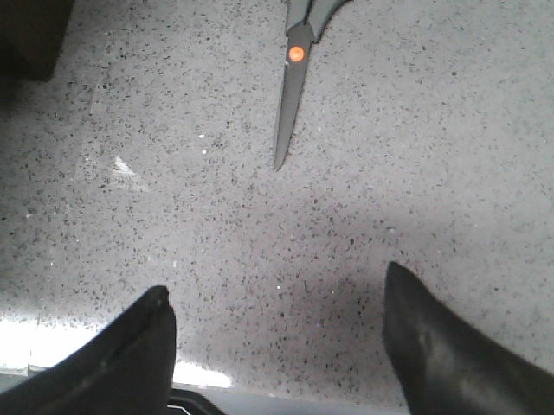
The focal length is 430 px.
I need to know whether the scissors near x=308, y=16 is less than 300 mm from the hand's fingertips. (Y/N) Y
